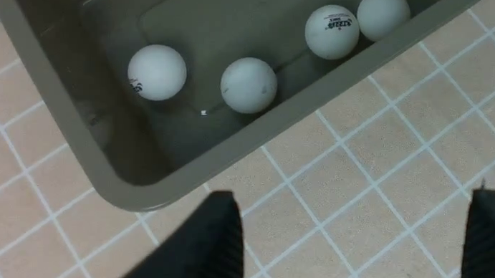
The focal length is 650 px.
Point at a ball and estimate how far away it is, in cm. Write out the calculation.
Pixel: (158, 71)
Edge pixels: (136, 52), (177, 92)
Span in pixels = sqrt((177 - 136)^2 + (92 - 52)^2) = 57 px
True span: about 3.9 cm
Depth = focal length * true span / span in pixels = 650 * 3.9 / 57 = 44.5 cm
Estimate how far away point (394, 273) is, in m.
0.436
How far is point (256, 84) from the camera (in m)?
0.445
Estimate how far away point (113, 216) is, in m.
0.450
